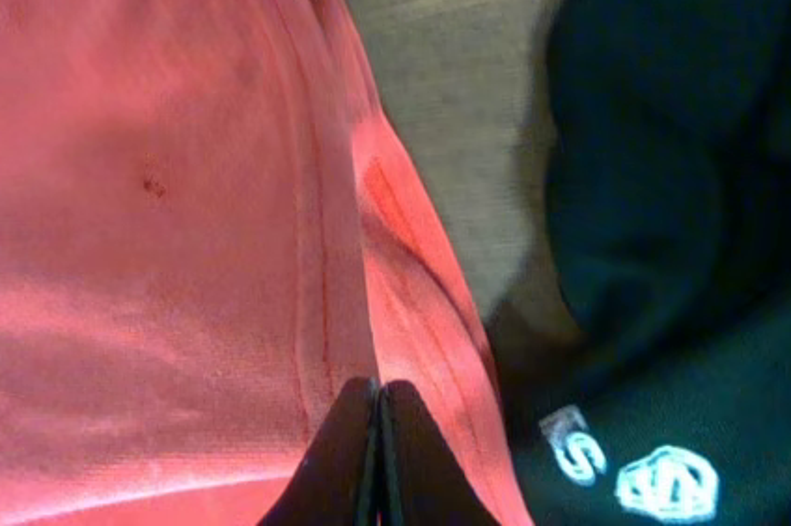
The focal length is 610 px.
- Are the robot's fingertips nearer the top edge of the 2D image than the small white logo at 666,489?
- Yes.
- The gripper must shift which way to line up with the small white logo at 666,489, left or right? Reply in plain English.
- Right, I think.
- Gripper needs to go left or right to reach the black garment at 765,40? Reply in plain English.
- That's right.
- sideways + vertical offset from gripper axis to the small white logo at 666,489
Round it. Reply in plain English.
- Move the gripper 0.07 meters right and 0.06 meters down.
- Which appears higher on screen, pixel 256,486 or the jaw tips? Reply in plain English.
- The jaw tips are higher in the photo.
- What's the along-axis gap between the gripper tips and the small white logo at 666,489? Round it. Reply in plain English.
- Roughly 0.03 meters.
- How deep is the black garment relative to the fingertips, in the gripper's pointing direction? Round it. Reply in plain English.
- It's 0.07 meters.
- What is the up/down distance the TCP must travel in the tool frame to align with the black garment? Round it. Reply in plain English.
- Shift 0.04 meters up to line up.
